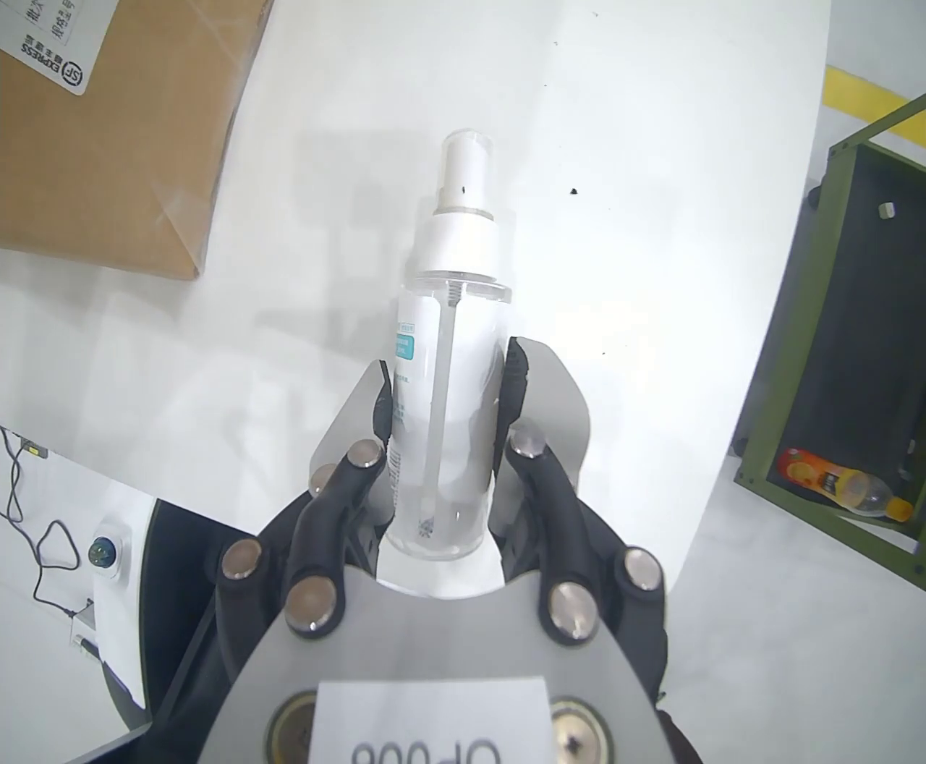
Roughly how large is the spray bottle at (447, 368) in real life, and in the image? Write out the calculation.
Real size ≈ 13.9 cm
Edges: (429, 557), (471, 130)
Size in the image = √((471 - 429)² + (557 - 130)²) = 429 px
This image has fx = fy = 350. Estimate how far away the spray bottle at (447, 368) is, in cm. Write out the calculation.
Depth = focal length · real size / size in the image = 350 · 13.9 / 429 = 11.3 cm
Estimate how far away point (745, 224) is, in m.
0.15
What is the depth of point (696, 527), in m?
0.16
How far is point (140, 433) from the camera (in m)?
0.16
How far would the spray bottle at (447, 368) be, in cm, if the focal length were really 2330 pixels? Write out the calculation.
Depth = focal length · real size / size in the image = 2330 · 13.9 / 429 = 75.5 cm
